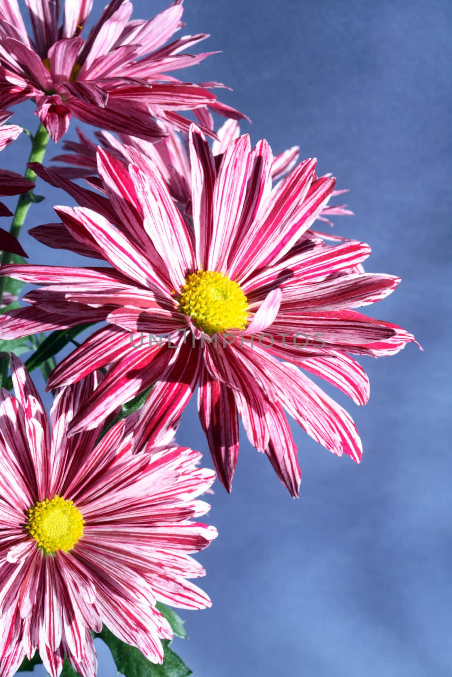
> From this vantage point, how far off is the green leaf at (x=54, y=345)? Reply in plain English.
The range from the camera to the green leaf at (x=54, y=345) is 23.6 cm.
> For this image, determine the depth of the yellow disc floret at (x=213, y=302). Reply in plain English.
The yellow disc floret at (x=213, y=302) appears at a camera distance of 21.8 cm.
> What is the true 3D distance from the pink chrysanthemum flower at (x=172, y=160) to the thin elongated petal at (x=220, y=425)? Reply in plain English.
As the crow flies, the pink chrysanthemum flower at (x=172, y=160) to the thin elongated petal at (x=220, y=425) is 9.6 cm.
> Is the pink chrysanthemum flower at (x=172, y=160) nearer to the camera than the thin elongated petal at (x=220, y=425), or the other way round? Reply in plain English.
Out of the thin elongated petal at (x=220, y=425) and the pink chrysanthemum flower at (x=172, y=160), closest to the camera is the thin elongated petal.
